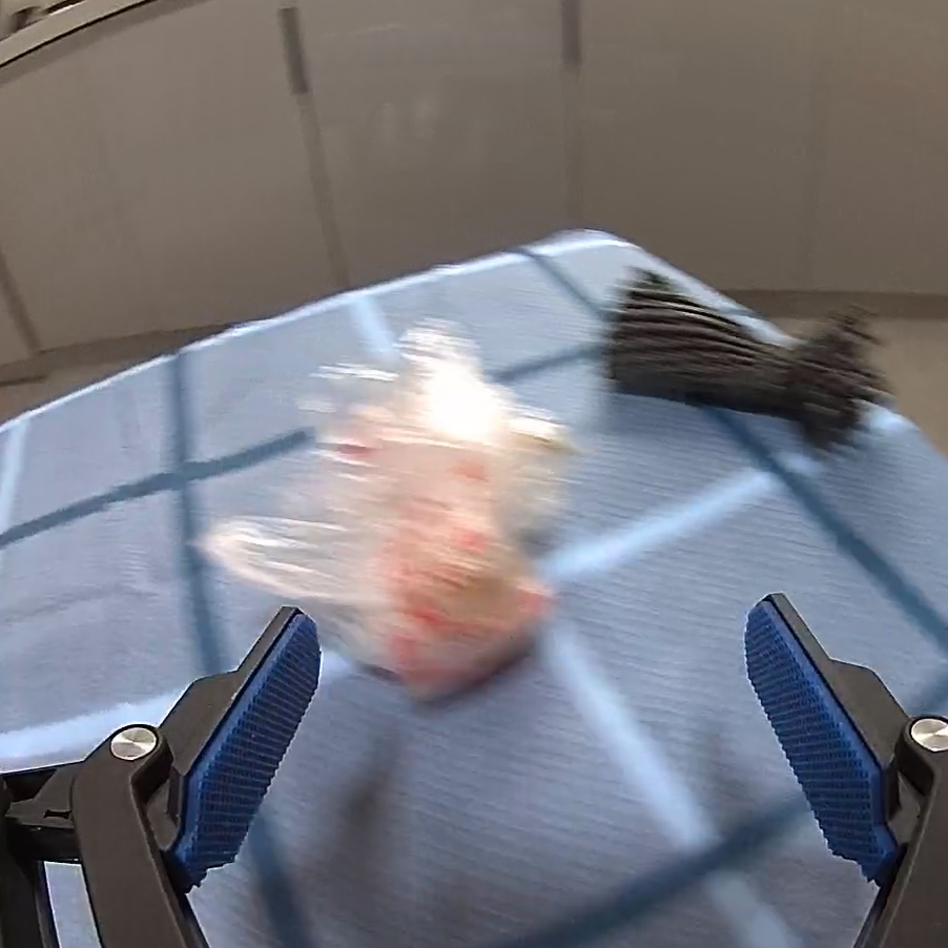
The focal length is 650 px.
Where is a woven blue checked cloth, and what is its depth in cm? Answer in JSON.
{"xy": [565, 885], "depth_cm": 13.3}
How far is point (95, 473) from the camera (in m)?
0.246
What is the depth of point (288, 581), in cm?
16.4
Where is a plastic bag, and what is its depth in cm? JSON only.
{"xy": [426, 491], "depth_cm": 16.5}
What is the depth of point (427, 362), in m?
0.181
